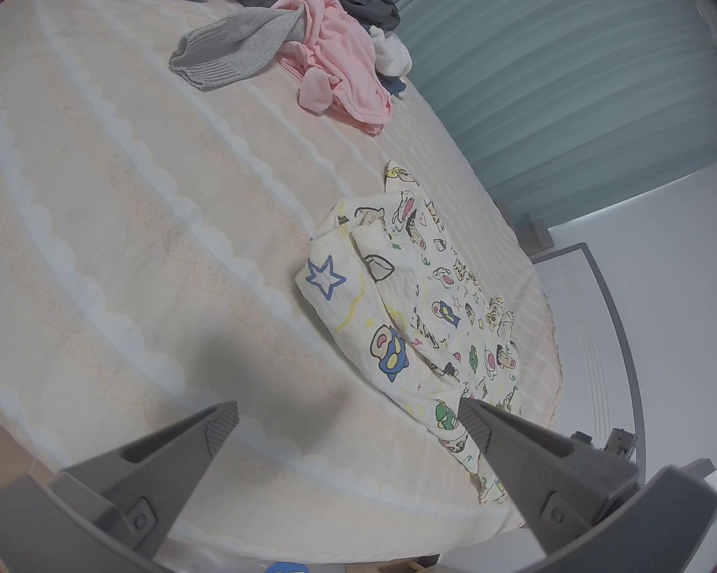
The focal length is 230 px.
<question>how about the point at (x=291, y=347), is it farther than 30 cm from the camera
Reply YES or NO.</question>
<answer>NO</answer>
<question>Camera-to-point at (x=534, y=376) range? Answer in a sentence.</question>
<answer>The z-distance from the camera to the point at (x=534, y=376) is 57.1 cm.</answer>
<question>Tell me which of the point at (x=343, y=394) and the point at (x=280, y=363) is more distant from the lens. Answer in a sentence.</question>
<answer>Of the point at (x=343, y=394) and the point at (x=280, y=363), the one with the larger depth is the point at (x=343, y=394).</answer>
<question>Which would the camera see as farther away: the point at (x=190, y=202) or the point at (x=423, y=420)? Answer in a sentence.</question>
<answer>Looking at the point at (x=190, y=202) and the point at (x=423, y=420), the one further back is the point at (x=423, y=420).</answer>
